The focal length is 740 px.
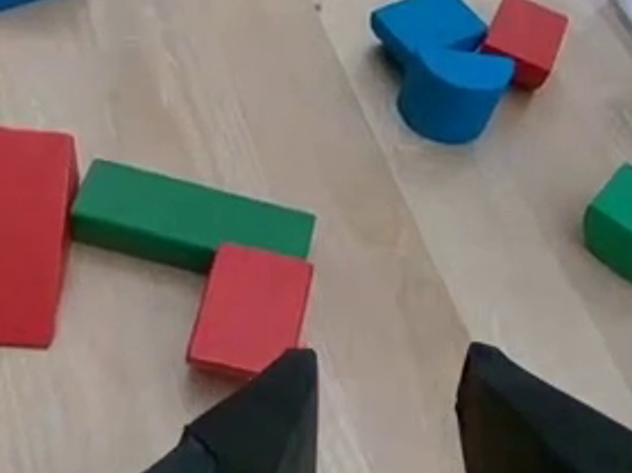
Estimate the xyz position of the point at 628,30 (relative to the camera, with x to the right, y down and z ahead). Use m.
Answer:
(0.149, -0.098, 0.349)

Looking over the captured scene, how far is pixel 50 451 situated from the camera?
0.655ft

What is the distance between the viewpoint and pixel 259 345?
0.21m

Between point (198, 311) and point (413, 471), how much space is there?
0.256 feet

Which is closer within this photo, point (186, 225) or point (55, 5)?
point (186, 225)

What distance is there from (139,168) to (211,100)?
0.139 feet

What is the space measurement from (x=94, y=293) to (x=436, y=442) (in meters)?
0.11

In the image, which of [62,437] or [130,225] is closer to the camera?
[62,437]

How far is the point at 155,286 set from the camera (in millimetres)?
233

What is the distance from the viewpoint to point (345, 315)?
9.38 inches

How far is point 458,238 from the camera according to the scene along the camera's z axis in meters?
0.26

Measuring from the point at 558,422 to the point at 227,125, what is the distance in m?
0.21

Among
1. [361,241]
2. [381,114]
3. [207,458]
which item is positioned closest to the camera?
[207,458]

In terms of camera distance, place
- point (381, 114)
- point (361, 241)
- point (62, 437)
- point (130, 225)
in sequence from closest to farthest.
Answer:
point (62, 437) < point (130, 225) < point (361, 241) < point (381, 114)

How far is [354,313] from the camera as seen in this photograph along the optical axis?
239 mm

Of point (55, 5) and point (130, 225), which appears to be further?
point (55, 5)

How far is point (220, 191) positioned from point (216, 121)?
0.148 ft

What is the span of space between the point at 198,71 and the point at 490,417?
22.6 cm

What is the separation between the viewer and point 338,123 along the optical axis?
284mm

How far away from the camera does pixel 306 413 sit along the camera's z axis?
0.274 feet

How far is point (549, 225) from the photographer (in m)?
0.27

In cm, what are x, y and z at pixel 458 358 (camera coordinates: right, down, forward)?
(4.6, 3.9, 23.6)

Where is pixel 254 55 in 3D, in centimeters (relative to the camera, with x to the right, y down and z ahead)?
(-2.4, -7.3, 29.7)
